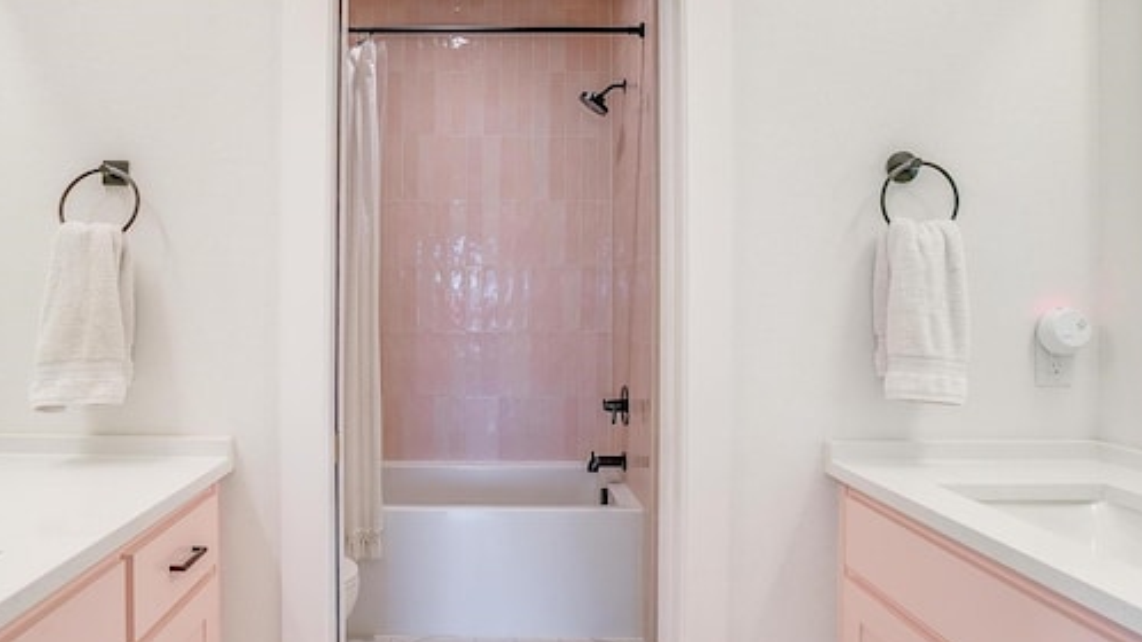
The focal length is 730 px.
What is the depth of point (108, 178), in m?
1.552
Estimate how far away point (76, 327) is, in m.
1.438
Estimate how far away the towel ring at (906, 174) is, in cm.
155.8
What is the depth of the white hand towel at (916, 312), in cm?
146.4
